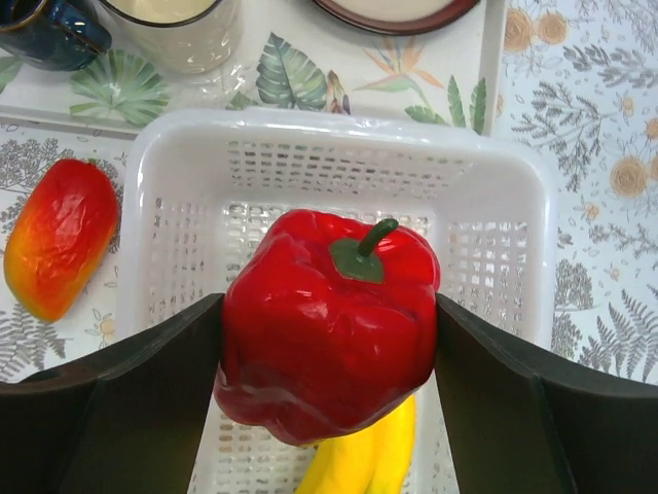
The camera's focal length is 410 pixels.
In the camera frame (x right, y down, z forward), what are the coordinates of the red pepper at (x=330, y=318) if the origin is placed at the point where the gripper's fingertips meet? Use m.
(0.002, -0.001, -0.038)
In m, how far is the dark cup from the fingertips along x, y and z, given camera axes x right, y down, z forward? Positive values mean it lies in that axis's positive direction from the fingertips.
(-0.167, -0.151, 0.095)
